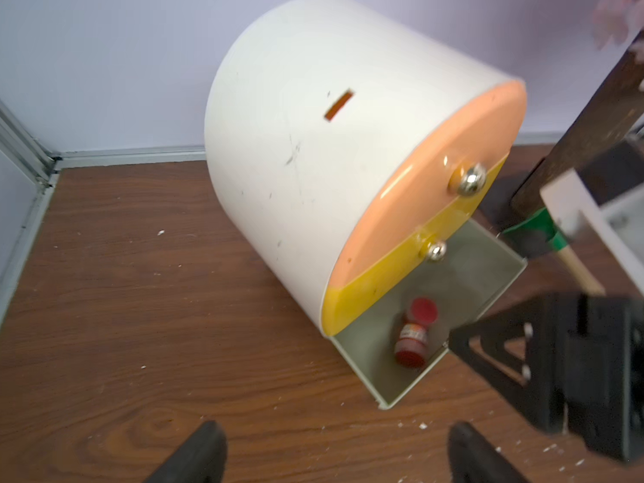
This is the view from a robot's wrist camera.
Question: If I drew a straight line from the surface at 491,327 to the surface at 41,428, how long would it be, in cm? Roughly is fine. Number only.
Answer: 41

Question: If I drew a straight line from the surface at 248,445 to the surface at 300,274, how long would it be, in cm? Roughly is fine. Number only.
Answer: 20

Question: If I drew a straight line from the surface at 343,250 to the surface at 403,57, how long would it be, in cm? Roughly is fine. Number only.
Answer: 12

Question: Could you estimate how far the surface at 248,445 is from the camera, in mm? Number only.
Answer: 279

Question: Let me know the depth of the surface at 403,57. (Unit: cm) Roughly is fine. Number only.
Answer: 18

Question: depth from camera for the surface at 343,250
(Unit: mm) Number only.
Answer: 167

